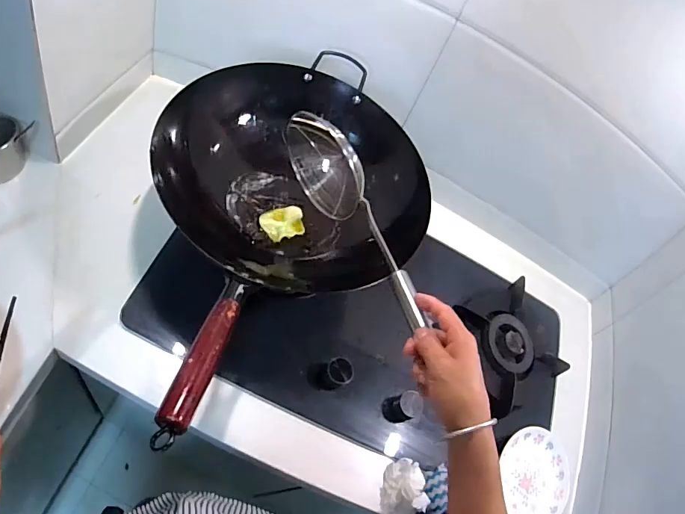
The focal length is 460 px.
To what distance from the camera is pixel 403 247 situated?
58.8 centimetres

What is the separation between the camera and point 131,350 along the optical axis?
22.54 inches

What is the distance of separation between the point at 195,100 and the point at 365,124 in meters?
0.261

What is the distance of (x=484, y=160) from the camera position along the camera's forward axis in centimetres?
82.7

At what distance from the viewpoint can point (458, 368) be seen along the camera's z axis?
39.1 centimetres

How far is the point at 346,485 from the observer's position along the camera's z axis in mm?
583

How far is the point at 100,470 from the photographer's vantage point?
1.055m

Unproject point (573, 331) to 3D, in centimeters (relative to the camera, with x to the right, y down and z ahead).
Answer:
(52.9, 15.1, 92.3)

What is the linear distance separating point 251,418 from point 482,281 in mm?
519

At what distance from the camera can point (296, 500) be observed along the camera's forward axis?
118.8 cm

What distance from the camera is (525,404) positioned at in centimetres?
75.8

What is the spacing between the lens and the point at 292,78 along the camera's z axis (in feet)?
2.366

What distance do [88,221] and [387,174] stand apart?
47.0 centimetres

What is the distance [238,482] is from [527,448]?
31.87 inches

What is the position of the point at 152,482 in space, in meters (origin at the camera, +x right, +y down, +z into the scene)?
(-0.518, 0.660, 1.125)

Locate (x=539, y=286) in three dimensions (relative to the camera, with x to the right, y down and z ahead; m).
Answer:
(0.452, 0.060, 0.968)
